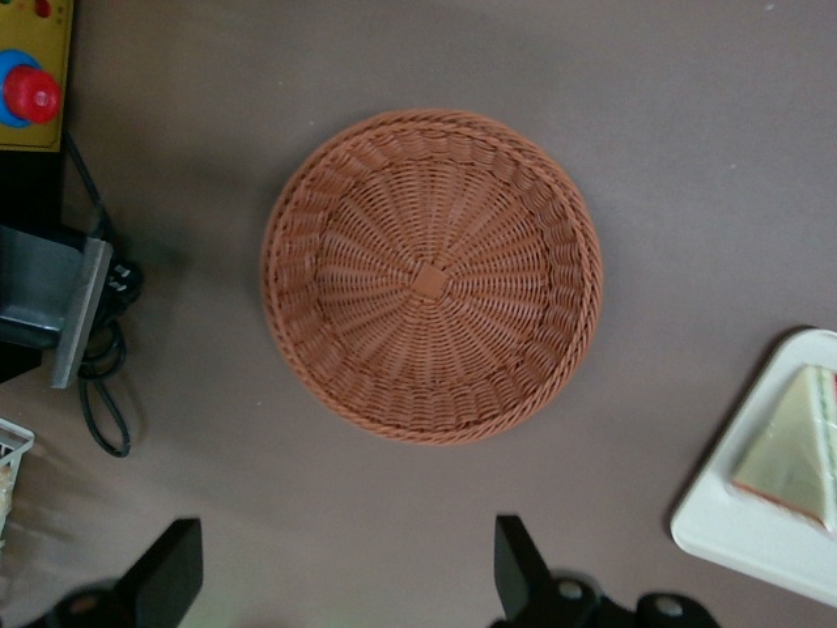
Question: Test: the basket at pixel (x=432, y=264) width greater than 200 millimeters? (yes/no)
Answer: Yes.

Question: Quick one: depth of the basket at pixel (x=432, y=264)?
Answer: 468 millimeters.

